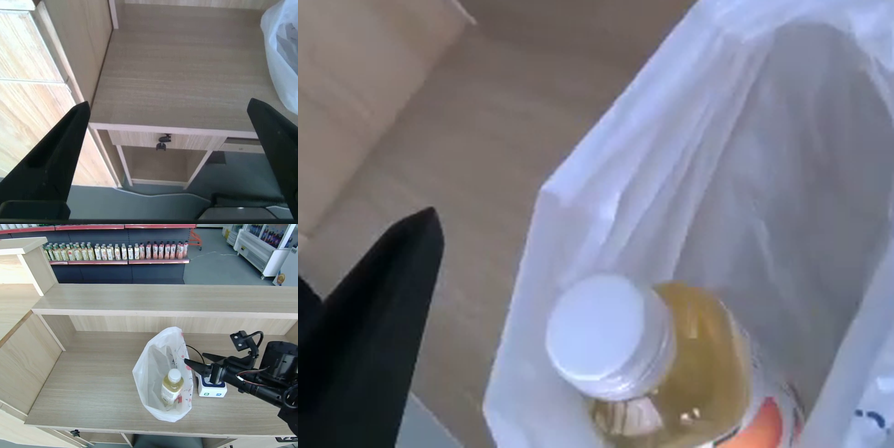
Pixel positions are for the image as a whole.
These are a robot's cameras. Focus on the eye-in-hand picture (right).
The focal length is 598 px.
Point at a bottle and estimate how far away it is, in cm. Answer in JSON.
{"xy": [657, 377], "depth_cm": 19.2}
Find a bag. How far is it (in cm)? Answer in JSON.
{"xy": [812, 149], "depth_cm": 35.6}
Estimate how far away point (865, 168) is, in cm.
34.5
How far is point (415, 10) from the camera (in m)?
0.61
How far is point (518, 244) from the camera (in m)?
0.46
